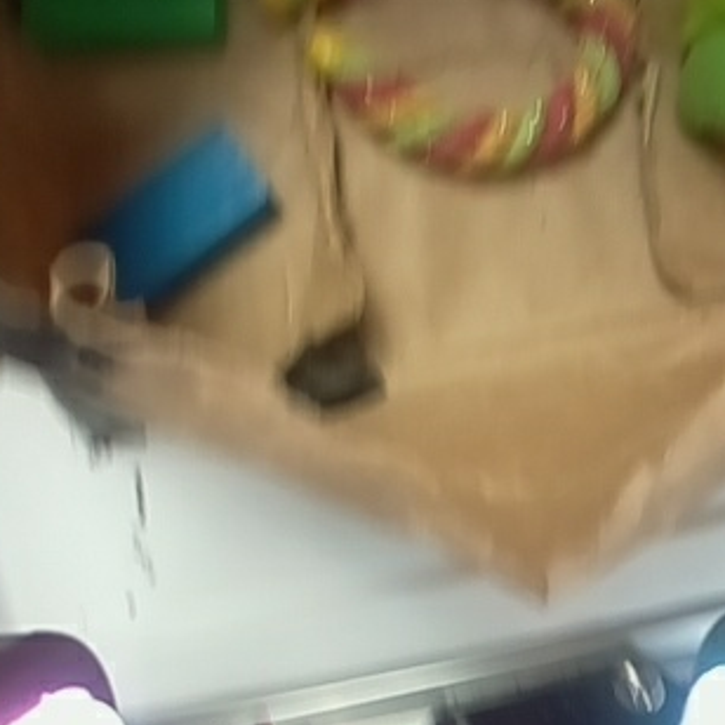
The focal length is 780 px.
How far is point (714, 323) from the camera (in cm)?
28.8
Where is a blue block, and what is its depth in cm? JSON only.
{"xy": [198, 208], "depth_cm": 26.9}
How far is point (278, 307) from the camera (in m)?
0.287
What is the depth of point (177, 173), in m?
0.270
